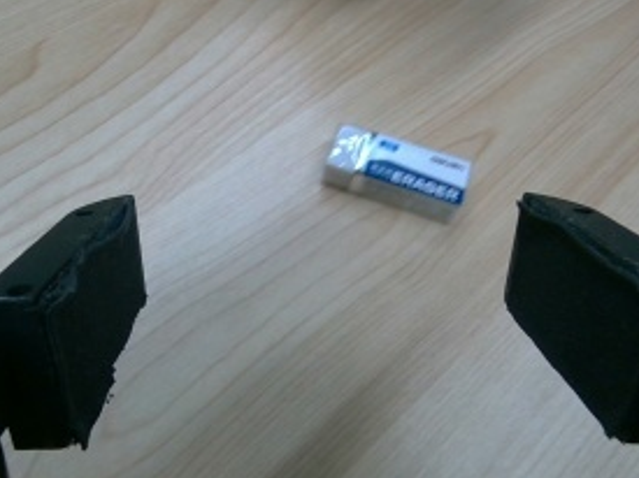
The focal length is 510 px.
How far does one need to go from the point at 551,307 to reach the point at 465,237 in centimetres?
7.1

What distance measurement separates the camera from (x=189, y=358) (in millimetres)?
132

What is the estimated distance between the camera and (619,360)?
0.248ft

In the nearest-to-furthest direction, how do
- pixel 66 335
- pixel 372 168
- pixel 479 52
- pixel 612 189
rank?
1. pixel 66 335
2. pixel 372 168
3. pixel 612 189
4. pixel 479 52

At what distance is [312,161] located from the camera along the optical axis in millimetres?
166

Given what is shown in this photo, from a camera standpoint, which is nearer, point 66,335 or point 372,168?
point 66,335

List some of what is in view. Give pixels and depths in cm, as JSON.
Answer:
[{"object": "eraser", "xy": [396, 172], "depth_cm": 15.3}]

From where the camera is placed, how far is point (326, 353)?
138 mm

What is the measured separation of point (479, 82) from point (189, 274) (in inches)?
5.07

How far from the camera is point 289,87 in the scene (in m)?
0.18

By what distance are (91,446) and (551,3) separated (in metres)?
0.24

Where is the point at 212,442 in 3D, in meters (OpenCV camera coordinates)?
(-0.027, 0.051, 0.124)

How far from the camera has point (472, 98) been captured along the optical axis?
188 millimetres

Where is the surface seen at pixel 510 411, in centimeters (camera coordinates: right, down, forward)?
(5.0, 4.6, 13.6)

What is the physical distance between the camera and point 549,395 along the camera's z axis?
0.458 ft

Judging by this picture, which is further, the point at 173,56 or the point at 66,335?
the point at 173,56

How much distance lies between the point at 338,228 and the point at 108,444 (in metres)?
0.09

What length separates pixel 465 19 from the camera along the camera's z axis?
20.7 cm
